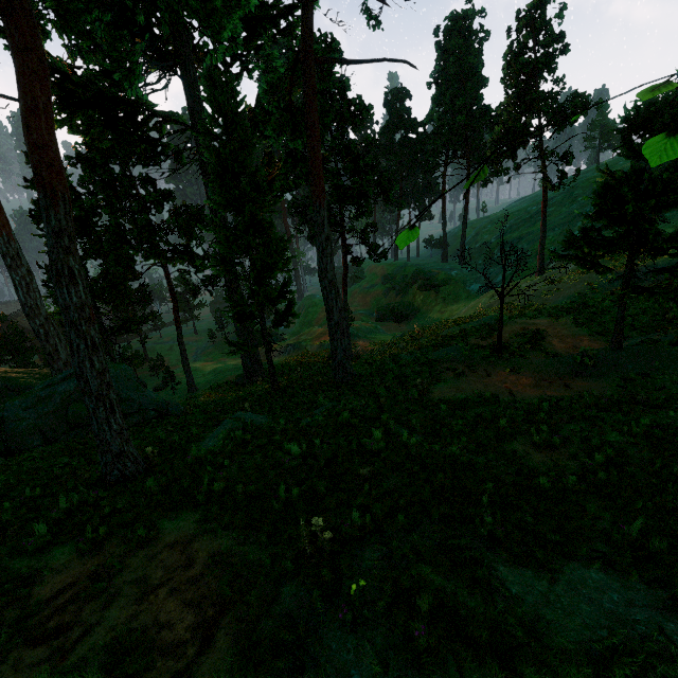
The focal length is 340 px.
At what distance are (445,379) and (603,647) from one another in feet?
41.4

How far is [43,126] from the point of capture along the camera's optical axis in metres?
7.42

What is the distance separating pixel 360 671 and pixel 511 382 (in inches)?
502

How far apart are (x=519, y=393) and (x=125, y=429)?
1359cm

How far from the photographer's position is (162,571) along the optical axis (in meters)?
5.96

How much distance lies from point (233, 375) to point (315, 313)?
2756 cm

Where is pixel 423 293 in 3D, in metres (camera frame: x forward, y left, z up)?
(55.53, -13.80, 7.38)

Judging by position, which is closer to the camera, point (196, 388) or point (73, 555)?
point (73, 555)

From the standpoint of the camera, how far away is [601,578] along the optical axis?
14.9 ft

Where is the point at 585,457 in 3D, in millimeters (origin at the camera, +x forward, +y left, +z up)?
(8031, -5835, -2798)

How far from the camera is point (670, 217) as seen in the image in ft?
114

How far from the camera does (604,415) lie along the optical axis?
381 inches

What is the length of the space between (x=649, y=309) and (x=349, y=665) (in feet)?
70.8

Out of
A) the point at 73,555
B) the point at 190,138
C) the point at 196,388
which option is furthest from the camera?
the point at 196,388

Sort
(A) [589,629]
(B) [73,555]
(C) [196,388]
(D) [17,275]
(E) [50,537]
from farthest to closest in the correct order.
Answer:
(C) [196,388], (D) [17,275], (E) [50,537], (B) [73,555], (A) [589,629]

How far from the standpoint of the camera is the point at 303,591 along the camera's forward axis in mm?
4820

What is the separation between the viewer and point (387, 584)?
4.14 meters

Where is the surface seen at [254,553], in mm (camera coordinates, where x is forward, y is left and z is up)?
(5848, 1453, -3700)

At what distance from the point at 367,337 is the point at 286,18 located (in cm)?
2974

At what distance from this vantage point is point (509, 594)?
3891 mm

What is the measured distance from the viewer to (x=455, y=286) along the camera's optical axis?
172 ft

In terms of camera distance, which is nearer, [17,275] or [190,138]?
[17,275]

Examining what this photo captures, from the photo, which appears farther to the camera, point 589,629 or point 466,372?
point 466,372
